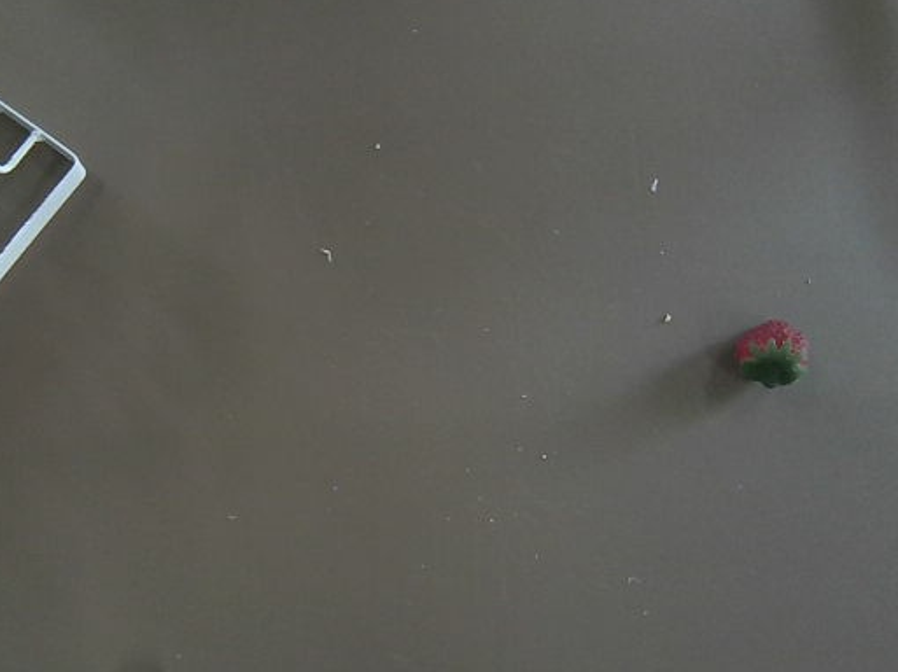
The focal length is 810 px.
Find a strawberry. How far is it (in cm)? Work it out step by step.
Pixel: (769, 350)
Opposite edges: (771, 321), (771, 385)
Size in the image = 385 − 321 = 64 px
Real size ≈ 3.2 cm
Distance from the camera = focal length × real size ÷ size in the image = 810 × 3.2 ÷ 64 = 40.5 cm
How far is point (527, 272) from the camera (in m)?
0.416
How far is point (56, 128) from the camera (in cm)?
40.9
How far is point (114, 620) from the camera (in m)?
0.382
